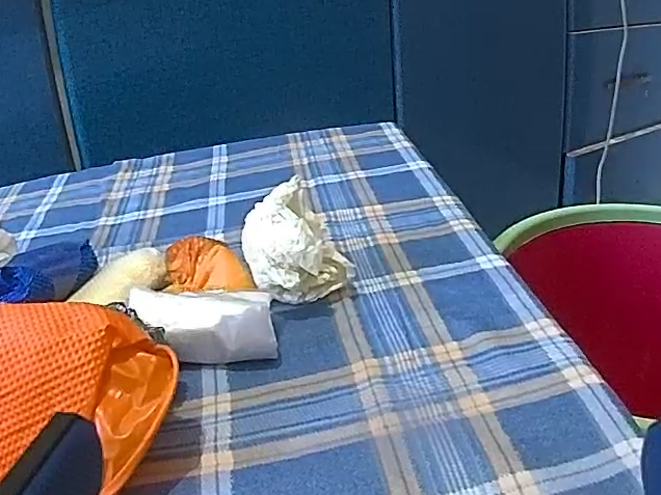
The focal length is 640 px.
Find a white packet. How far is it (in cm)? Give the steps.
Position in the image: (207, 328)
Edges: (201, 364), (203, 292)
Span in pixels = √((203 − 201)² + (364 − 292)²) = 72 px
Physical span ≈ 3.4 cm
Distance from the camera = focal length × physical span / span in pixels = 640 × 3.4 / 72 = 30.2 cm
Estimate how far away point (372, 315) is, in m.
0.315
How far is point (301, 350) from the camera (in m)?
0.296
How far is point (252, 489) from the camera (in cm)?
21.9
